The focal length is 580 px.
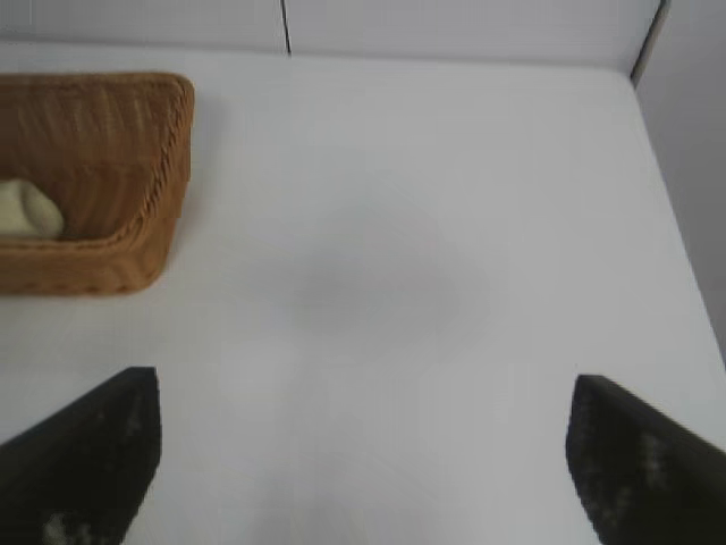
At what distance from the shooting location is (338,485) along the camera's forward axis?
1.129ft

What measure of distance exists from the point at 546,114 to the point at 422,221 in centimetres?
19.4

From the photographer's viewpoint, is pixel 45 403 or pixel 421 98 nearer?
pixel 45 403

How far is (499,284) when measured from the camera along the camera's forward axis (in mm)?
436

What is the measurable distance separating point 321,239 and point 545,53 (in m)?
0.34

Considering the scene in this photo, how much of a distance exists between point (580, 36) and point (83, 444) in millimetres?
635

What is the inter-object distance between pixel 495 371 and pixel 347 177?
0.712ft

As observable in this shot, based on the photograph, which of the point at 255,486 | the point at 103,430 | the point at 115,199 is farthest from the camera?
the point at 115,199

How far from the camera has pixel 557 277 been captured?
44.0cm

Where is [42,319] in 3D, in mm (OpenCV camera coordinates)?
(-231, 43, 419)

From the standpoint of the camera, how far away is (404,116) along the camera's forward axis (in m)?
0.57

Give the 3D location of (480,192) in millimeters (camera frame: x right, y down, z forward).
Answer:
(97, -58, 499)

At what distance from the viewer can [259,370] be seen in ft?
1.29

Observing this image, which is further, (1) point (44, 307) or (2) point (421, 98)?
(2) point (421, 98)

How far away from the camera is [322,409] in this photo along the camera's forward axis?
0.38m

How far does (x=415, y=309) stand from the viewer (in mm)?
423

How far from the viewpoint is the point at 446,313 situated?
16.51 inches

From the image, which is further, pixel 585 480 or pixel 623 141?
pixel 623 141

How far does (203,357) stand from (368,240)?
154 millimetres

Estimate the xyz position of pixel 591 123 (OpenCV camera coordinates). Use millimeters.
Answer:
(215, -130, 560)

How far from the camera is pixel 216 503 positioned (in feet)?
1.11

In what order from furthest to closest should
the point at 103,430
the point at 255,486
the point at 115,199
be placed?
the point at 115,199
the point at 255,486
the point at 103,430

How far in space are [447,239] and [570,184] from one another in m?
0.13
